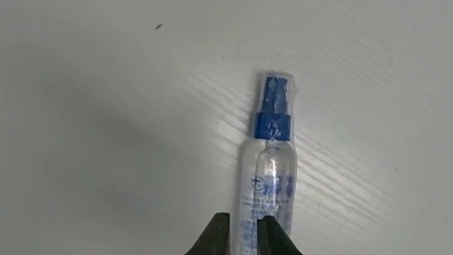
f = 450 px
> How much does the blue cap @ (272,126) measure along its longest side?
40 mm.
